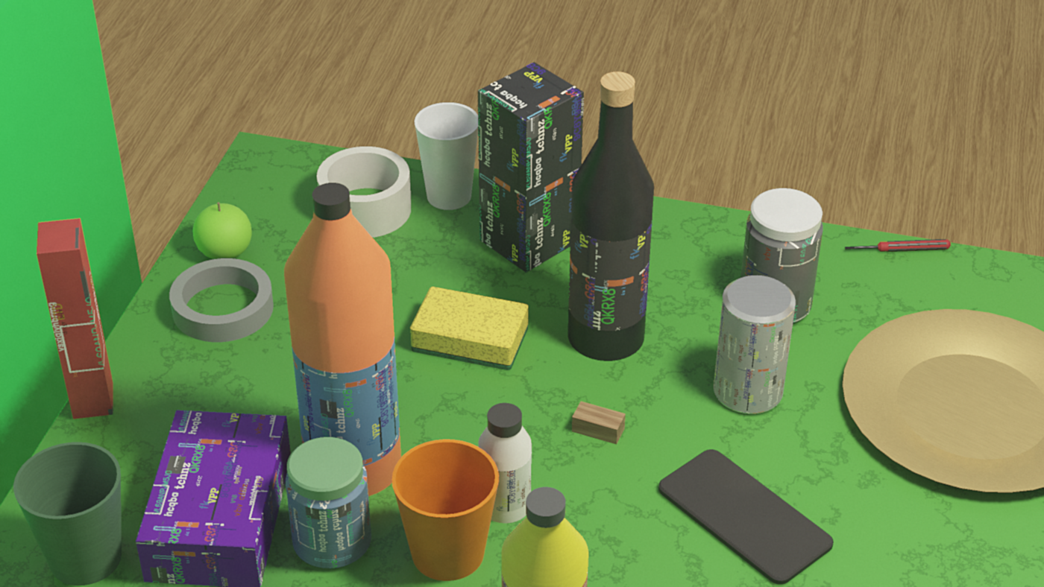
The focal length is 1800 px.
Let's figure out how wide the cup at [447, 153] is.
To grasp the cup at [447, 153], the gripper must open about 0.06m.

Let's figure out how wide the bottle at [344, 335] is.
To fit around the bottle at [344, 335], the fingers should spread 0.09m.

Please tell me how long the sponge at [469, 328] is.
A ruler laid along the sponge at [469, 328] would read about 0.11m.

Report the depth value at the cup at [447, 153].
The cup at [447, 153] is at a depth of 1.88m.

